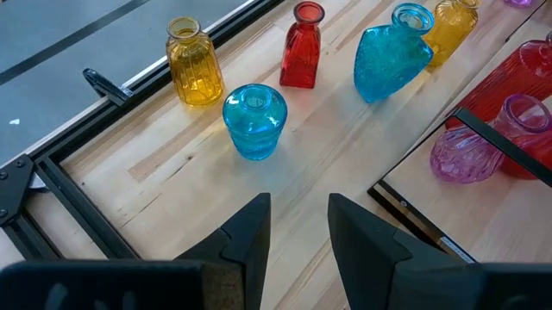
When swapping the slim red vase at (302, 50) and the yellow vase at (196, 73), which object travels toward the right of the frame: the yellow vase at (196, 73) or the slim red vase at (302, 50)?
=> the yellow vase
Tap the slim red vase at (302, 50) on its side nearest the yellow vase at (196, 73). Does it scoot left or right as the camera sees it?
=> right
